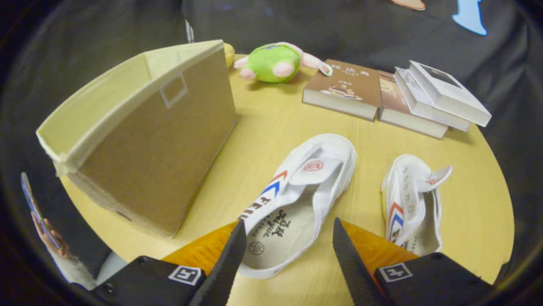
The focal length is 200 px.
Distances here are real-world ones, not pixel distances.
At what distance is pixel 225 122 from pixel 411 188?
1.008ft

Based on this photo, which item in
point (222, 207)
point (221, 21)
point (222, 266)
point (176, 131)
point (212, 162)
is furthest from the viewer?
point (221, 21)

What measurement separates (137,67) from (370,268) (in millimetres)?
457

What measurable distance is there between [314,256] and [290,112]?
31.0cm

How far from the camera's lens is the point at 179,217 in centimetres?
23.3

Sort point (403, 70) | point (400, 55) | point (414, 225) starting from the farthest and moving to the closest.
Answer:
point (400, 55) → point (403, 70) → point (414, 225)

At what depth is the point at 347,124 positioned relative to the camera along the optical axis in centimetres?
37.2

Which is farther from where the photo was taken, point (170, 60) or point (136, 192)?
point (170, 60)

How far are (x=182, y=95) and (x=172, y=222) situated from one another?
18.0cm

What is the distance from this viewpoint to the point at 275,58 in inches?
15.93

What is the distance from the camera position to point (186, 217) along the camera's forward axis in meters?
0.244

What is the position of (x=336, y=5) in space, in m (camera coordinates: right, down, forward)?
(0.229, -0.658, 0.518)

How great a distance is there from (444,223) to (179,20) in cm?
132.6

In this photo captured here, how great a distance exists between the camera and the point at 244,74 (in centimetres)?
42.6

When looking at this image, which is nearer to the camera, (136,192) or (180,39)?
(136,192)

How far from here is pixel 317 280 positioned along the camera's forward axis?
180 mm

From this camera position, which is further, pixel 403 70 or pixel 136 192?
pixel 403 70

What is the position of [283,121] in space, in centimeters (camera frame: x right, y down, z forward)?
(2.2, -7.2, 37.9)

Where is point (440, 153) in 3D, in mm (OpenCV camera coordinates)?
(359, 4, 304)

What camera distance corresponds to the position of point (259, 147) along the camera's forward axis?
33.1cm

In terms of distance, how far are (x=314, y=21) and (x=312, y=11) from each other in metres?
0.055

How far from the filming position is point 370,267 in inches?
2.85

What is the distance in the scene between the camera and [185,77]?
19.5 cm
